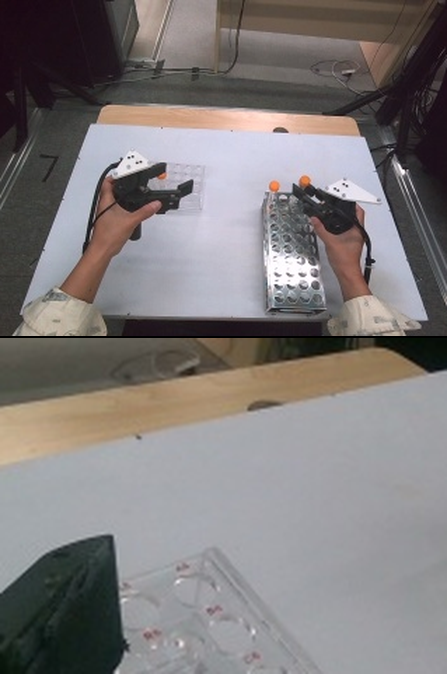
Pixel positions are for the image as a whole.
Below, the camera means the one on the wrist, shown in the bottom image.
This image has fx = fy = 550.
| the surface at (195, 392) z-depth | 52cm. |
| camera-to-surface at (34, 458) distance | 41cm. |
| the surface at (274, 369) distance to camera | 59cm. |
| real distance the surface at (213, 384) to the surface at (192, 513) | 22cm. |
| depth at the surface at (192, 513) | 35cm. |
